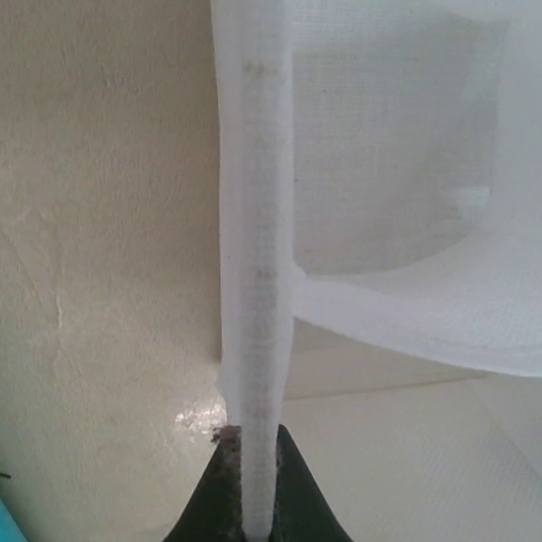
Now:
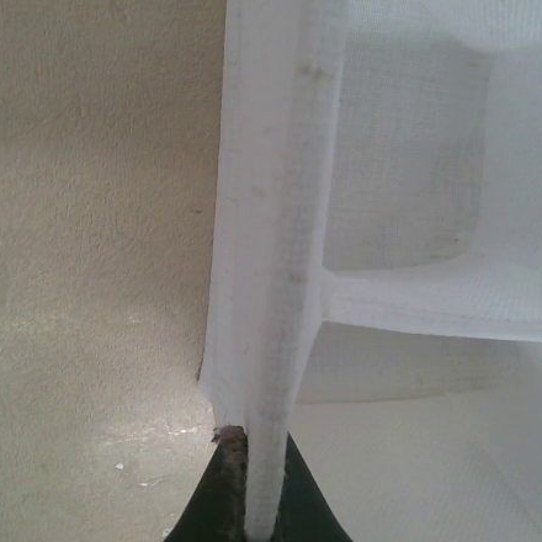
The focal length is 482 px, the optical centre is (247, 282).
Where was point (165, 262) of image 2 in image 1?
[200, 217]
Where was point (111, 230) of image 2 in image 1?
[147, 192]
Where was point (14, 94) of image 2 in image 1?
[45, 74]
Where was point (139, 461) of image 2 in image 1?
[198, 410]
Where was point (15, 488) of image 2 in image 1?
[89, 441]
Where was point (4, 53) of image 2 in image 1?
[32, 38]
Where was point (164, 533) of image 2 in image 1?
hidden
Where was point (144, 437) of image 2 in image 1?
[200, 387]
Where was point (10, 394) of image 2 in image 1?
[75, 354]
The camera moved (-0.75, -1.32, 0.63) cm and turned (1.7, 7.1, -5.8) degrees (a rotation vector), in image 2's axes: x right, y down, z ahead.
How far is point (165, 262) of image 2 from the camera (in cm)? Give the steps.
Same point in image 1: (200, 217)
Lens distortion: small
With the camera's turn undone = (200, 217) rotated by (-1.7, -7.1, 5.8) degrees = (145, 223)
Parallax in y = 223 - 262 = -39 px
Pixels from centre = 223 - 282 = -59 px
Depth = (focal length * move down - pixels from centre * move ahead) / parallax = (482 * (-1.32) - (-59) * 0.63) / (-39) = (-636.24 - (-37.17)) / (-39) = -599.07 / (-39) = 15.4 cm
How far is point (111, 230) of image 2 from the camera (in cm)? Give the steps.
Same point in image 1: (147, 192)
Lens distortion: small
With the camera's turn undone = (147, 192) rotated by (-1.7, -7.1, 5.8) degrees = (93, 191)
Parallax in y = 191 - 230 = -39 px
Pixels from centre = 191 - 282 = -91 px
Depth = (focal length * move down - pixels from centre * move ahead) / parallax = (482 * (-1.32) - (-91) * 0.63) / (-39) = (-636.24 - (-57.33)) / (-39) = -578.91 / (-39) = 14.8 cm
